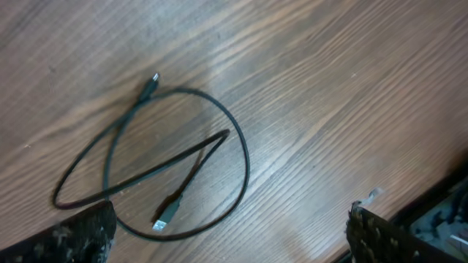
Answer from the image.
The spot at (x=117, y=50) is 0 cm above the tabletop.
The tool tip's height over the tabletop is 16 cm.
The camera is 24 cm above the tabletop.
